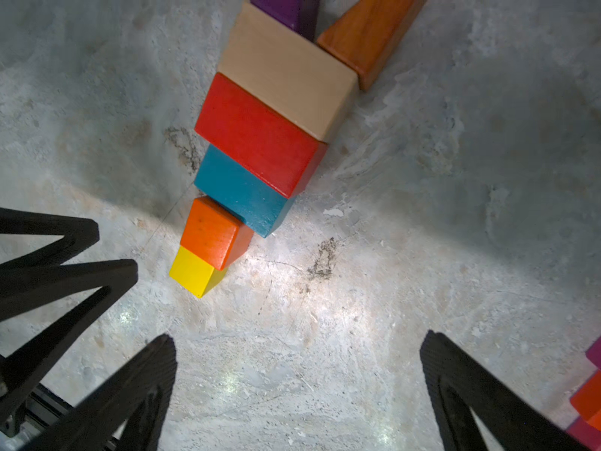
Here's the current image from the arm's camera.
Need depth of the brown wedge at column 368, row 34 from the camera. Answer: 10.5 cm
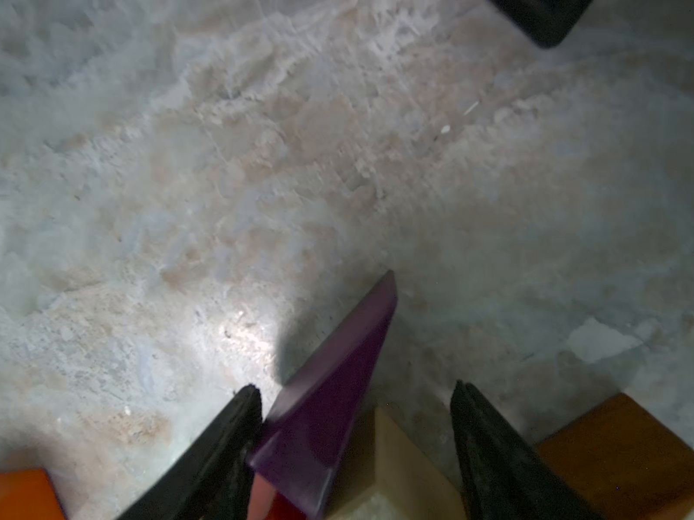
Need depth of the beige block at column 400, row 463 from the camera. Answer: 8.8 cm
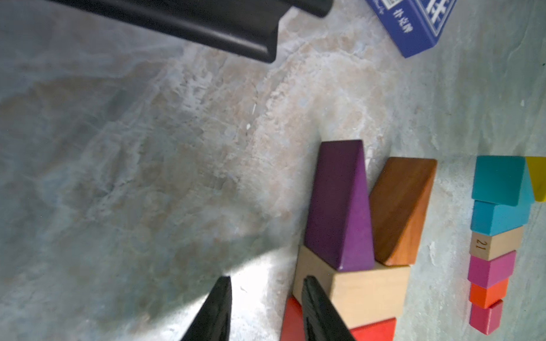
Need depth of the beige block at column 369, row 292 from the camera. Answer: 10.3 cm
